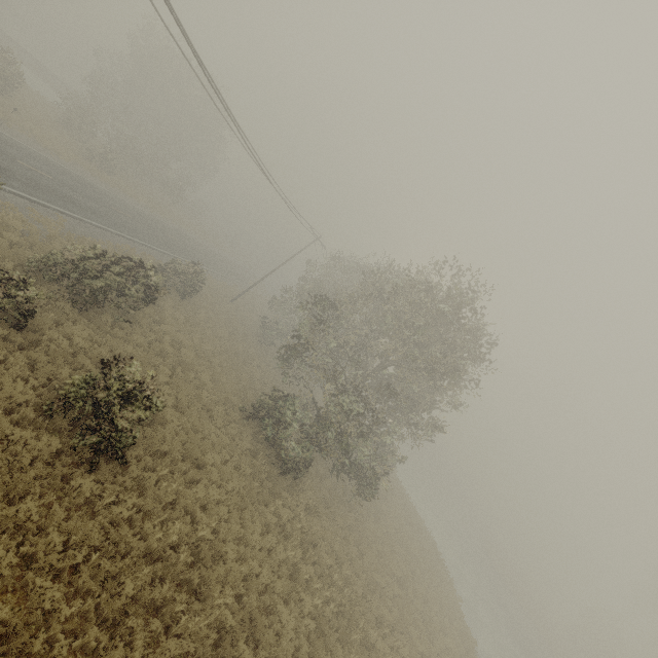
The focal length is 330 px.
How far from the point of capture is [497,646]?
87.3ft

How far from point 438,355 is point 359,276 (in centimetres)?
1372

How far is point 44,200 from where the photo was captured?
18.8m

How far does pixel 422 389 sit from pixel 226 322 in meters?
18.0

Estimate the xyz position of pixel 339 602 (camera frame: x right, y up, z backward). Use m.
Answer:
(0.45, -11.35, -13.63)

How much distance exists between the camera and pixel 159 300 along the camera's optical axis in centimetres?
2141

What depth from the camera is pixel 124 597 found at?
7773 mm

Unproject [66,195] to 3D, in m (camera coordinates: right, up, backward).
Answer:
(-17.08, 8.66, -21.39)

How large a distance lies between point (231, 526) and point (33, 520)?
6.34 metres

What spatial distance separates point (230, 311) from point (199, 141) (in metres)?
24.0

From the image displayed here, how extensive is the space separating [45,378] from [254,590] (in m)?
9.62

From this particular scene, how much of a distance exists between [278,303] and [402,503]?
903 inches

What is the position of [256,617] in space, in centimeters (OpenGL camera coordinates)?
(-221, -878, -1002)

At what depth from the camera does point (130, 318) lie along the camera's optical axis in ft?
57.0

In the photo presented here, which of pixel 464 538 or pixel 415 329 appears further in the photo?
pixel 464 538

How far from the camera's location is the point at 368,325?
21484 millimetres

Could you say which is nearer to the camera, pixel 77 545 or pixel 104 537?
pixel 77 545

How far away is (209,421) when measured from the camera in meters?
16.4

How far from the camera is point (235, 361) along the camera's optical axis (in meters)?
24.5

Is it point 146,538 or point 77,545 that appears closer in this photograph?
point 77,545

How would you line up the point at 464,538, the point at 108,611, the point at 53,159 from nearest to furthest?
the point at 108,611
the point at 53,159
the point at 464,538

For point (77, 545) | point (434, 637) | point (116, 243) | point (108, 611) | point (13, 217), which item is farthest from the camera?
point (116, 243)
